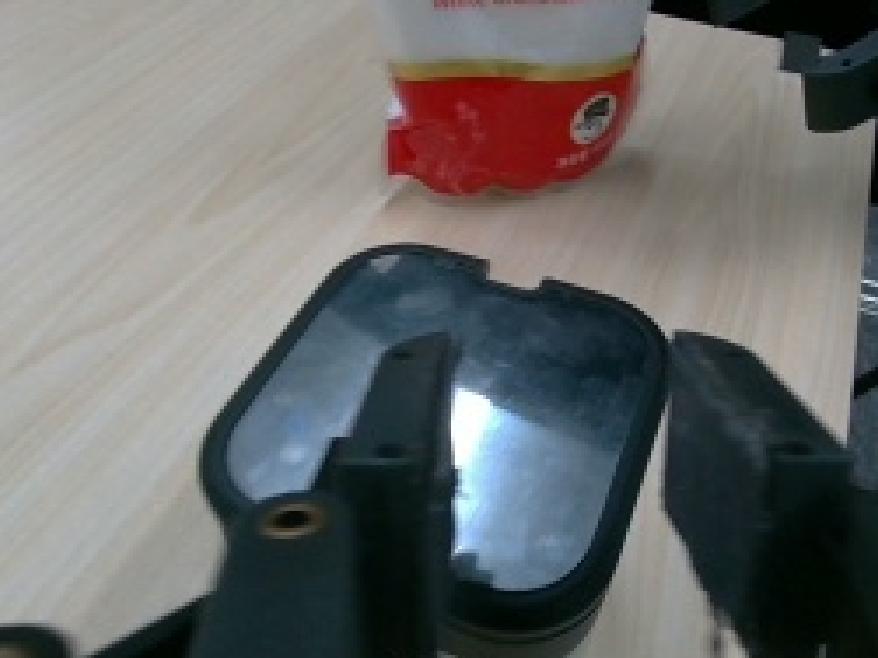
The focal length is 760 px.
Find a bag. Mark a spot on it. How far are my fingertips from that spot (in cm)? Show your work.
Where the fingertips would meet: pixel (568, 390), depth ≈ 11.4 cm
Bag: pixel (515, 40), depth ≈ 25.9 cm
Forward = object depth − fingertip depth = 25.9 − 11.4 = 14.5 cm
Right of the fingertips ≈ -0.6 cm
Down from the fingertips ≈ -11.0 cm
Total distance = √(forward² + right² + down²) = √(14.5² + (-0.6)² + (-11.0)²) = 18.2 cm
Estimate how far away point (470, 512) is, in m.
0.125
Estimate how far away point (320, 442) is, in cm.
13.2
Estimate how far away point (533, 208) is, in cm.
31.8
